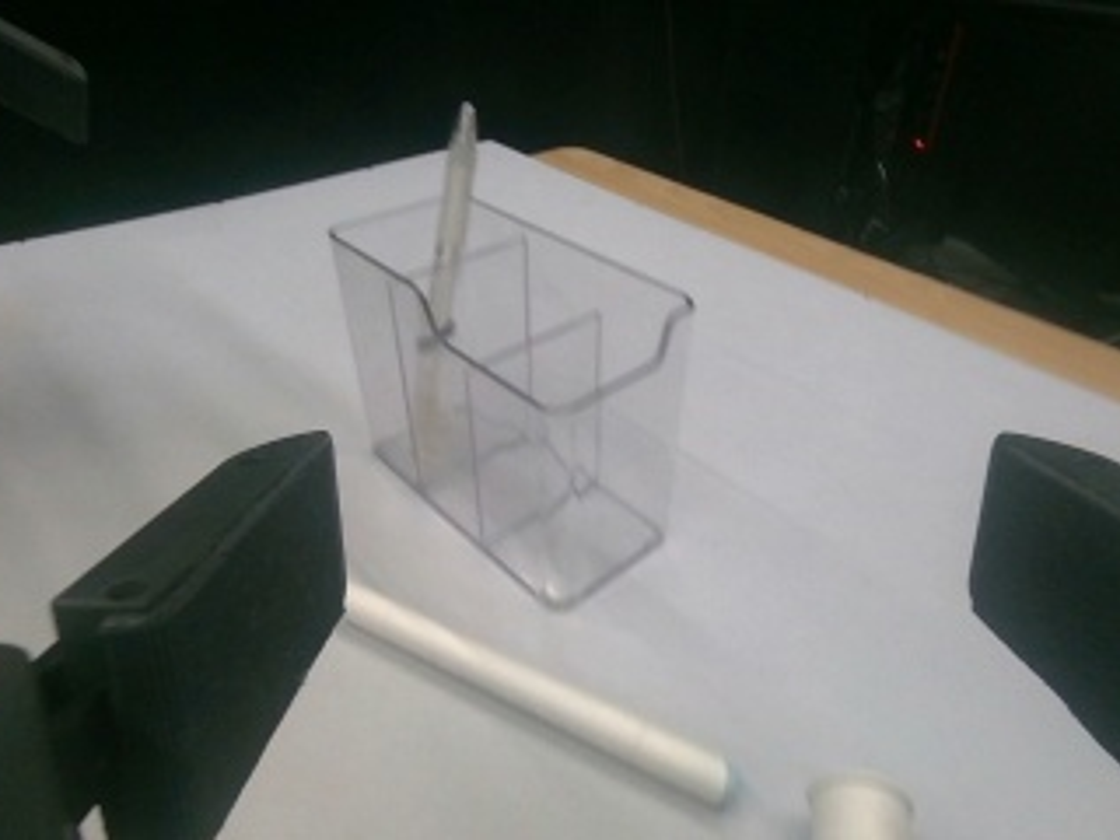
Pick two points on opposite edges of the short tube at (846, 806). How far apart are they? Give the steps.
Actual size: about 2.5 cm
Endpoints: (810, 806), (911, 806)
Apparent size = 911 - 810 = 101 px
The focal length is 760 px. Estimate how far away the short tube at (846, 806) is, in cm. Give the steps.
Distance = focal length * actual size / apparent size = 760 * 2.5 / 101 = 18.8 cm
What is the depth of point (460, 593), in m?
0.27
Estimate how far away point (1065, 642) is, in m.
0.08
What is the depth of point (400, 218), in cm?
29.3
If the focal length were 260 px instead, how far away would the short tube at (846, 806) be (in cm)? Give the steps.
Distance = focal length * actual size / apparent size = 260 * 2.5 / 101 = 6.4 cm
